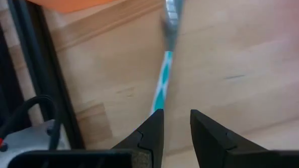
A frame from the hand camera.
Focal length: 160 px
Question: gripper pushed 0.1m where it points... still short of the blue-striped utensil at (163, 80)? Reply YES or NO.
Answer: NO

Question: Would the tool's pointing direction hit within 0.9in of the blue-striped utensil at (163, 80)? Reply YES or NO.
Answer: YES

